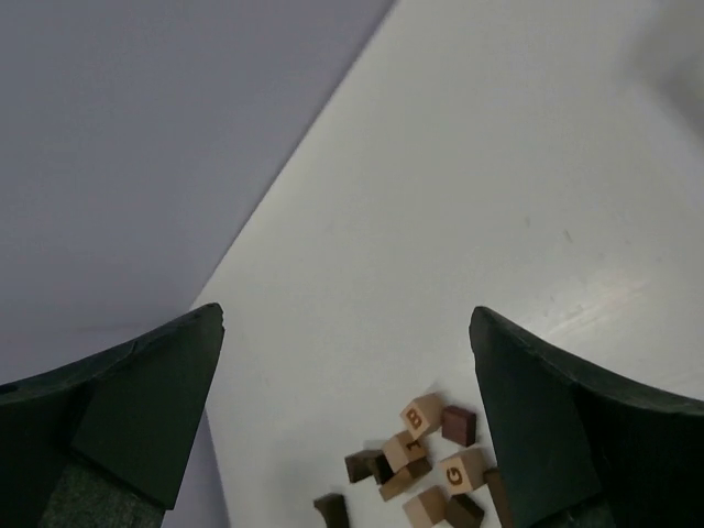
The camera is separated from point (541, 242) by 14 inches.
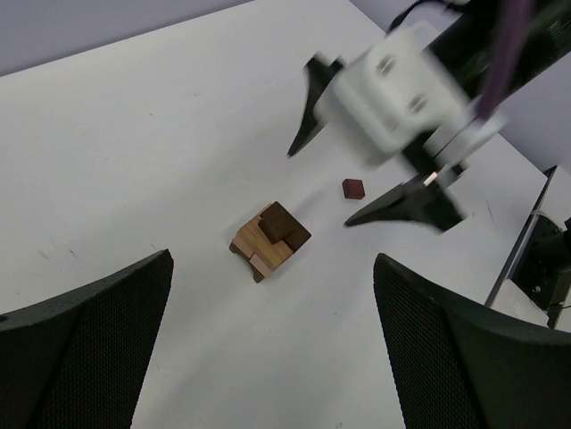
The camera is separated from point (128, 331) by 4 inches.
